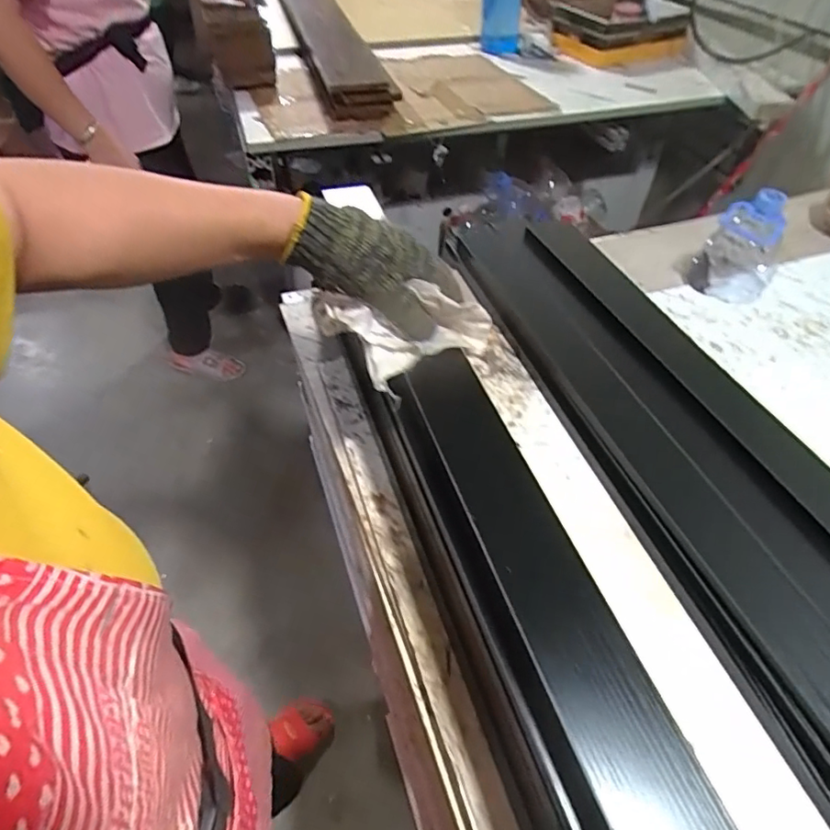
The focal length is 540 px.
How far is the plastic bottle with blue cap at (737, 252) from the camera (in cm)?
68.3
